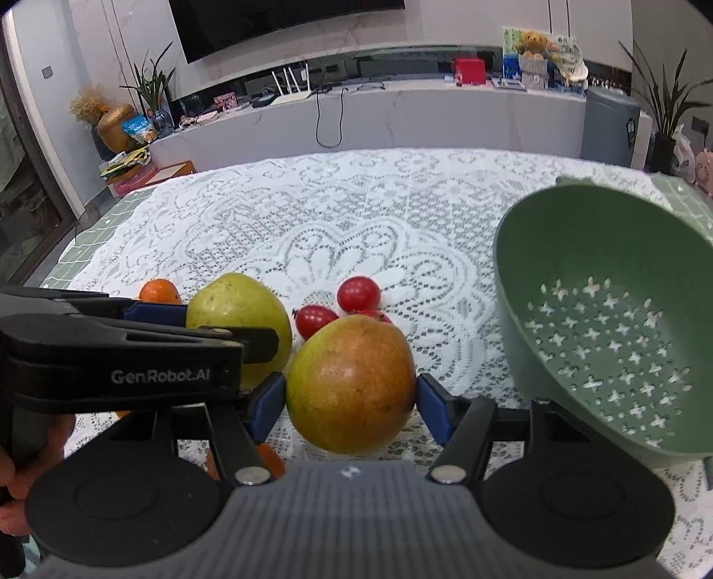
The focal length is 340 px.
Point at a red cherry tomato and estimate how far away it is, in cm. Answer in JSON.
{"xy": [357, 294], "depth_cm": 23.8}
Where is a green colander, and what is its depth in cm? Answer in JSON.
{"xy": [605, 280], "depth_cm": 21.3}
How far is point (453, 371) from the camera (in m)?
0.20
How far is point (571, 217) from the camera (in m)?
0.20
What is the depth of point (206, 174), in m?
0.56
